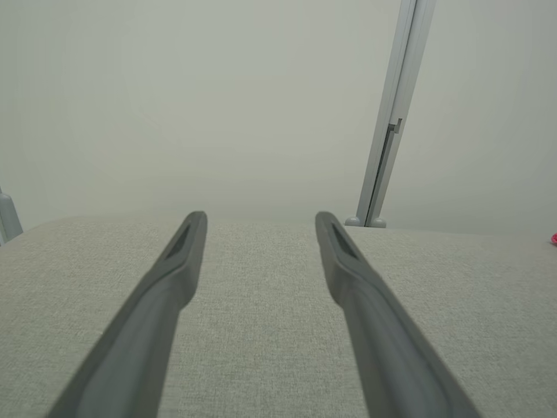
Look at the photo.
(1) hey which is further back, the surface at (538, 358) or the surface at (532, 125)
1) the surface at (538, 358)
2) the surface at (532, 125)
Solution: 2
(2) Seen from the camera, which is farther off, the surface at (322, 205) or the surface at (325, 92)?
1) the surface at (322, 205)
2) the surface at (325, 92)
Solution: 1
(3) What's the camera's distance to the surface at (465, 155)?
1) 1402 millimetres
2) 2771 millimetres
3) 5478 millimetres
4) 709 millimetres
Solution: 4
